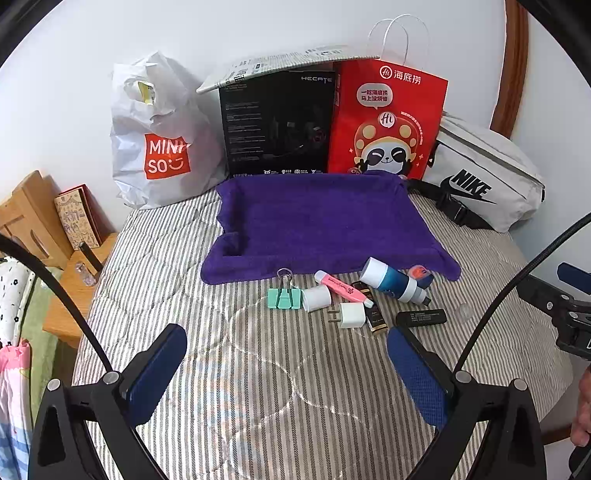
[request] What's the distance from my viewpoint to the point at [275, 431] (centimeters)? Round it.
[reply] Approximately 19 centimeters
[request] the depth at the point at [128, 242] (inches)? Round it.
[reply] Approximately 15 inches
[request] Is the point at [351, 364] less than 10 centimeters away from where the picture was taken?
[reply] No
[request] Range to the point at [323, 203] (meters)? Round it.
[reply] Approximately 0.44 meters
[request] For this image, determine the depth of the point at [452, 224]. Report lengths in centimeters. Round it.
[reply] Approximately 44 centimeters
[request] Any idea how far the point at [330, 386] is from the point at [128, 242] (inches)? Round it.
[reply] Approximately 16 inches
